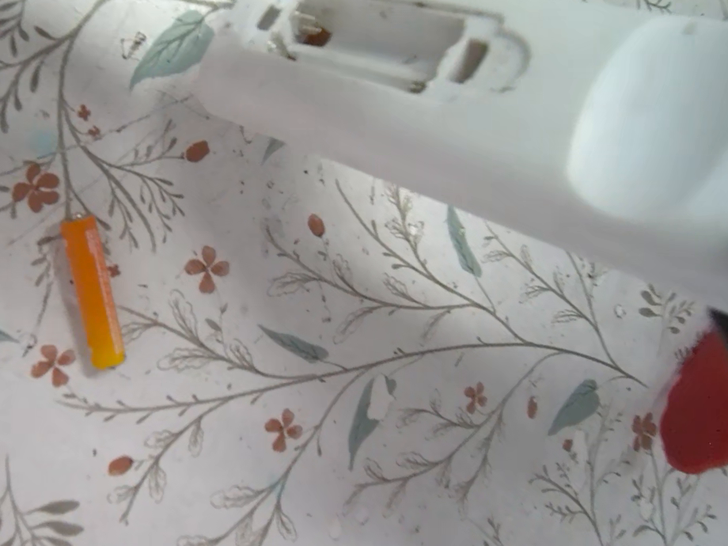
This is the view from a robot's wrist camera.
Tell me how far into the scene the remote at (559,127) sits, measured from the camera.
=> 11.2cm
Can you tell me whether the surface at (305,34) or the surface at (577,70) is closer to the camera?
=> The surface at (577,70)
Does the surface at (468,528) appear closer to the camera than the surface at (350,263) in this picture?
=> No
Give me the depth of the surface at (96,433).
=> 15.5cm
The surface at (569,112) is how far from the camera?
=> 11.2cm
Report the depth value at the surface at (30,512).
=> 14.7cm
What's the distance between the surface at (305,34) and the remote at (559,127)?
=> 6.9cm
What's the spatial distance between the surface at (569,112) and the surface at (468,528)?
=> 18.9cm
